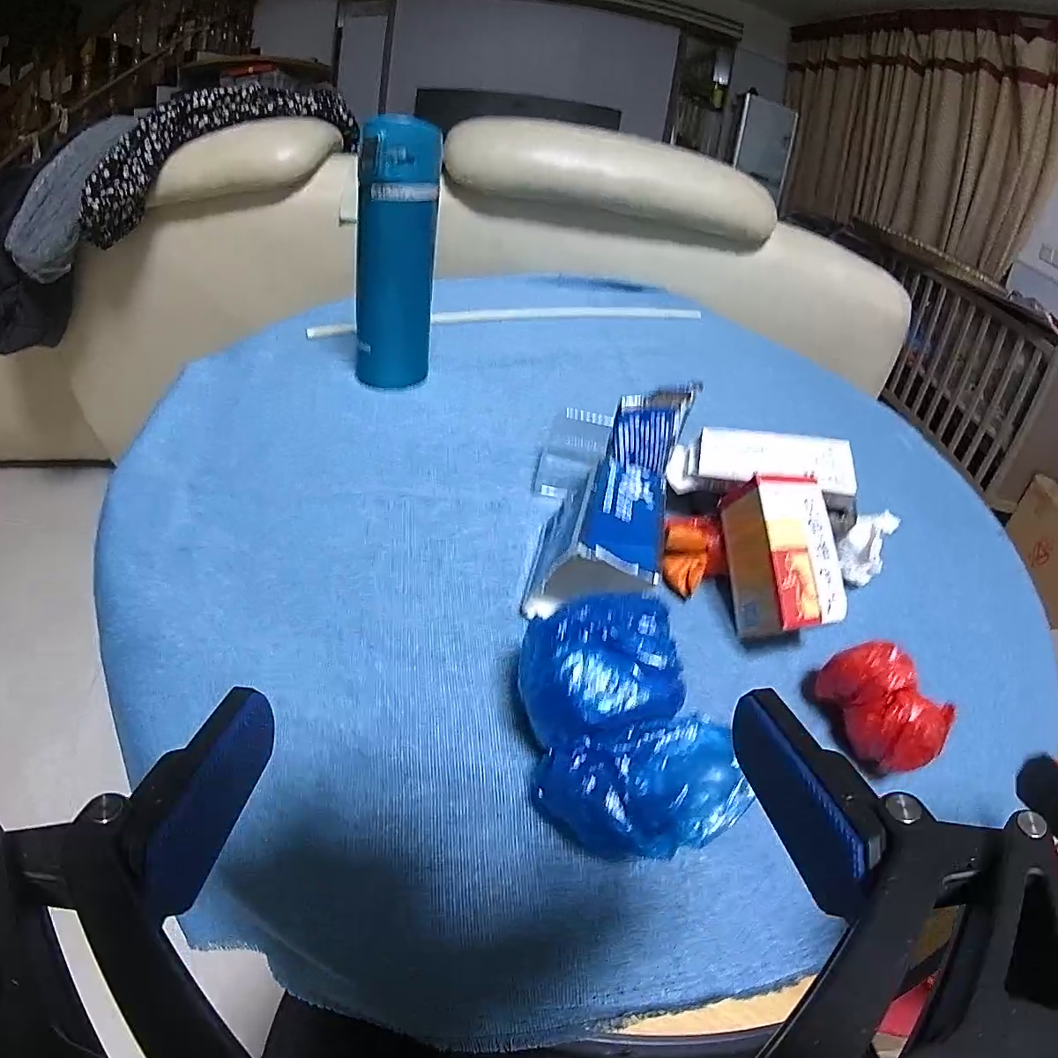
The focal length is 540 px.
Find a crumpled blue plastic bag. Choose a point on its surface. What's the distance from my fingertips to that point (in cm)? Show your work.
Where the fingertips would meet: pixel (497, 678), depth: about 13.1 cm
Crumpled blue plastic bag: pixel (616, 718), depth: about 17.7 cm
Forward = object depth - fingertip depth = 17.7 - 13.1 = 4.6 cm
Right of the fingertips: about 4.1 cm
Down from the fingertips: about 2.8 cm
Total distance = sqrt(forward^2 + right^2 + down^2) = sqrt(4.6^2 + 4.1^2 + 2.8^2) = 6.8 cm
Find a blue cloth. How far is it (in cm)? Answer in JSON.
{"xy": [343, 568], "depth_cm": 28.2}
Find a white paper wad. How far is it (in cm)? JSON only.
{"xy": [868, 541], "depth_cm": 29.7}
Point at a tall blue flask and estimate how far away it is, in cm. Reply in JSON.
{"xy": [396, 250], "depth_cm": 36.2}
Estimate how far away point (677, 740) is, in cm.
17.0
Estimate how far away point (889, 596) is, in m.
0.313
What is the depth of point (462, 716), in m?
0.225
